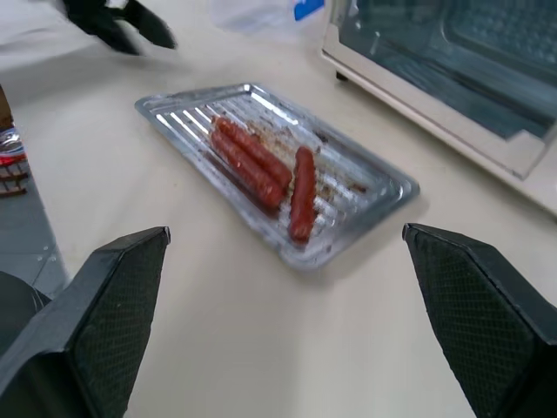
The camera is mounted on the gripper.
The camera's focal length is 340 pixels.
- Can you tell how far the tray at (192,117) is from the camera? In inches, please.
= 12.8
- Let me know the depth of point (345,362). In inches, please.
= 6.7
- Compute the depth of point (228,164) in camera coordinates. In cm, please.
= 27.8
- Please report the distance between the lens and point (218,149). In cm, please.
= 28.6
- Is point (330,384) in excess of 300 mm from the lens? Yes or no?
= No.
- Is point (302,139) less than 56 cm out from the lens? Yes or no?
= Yes.
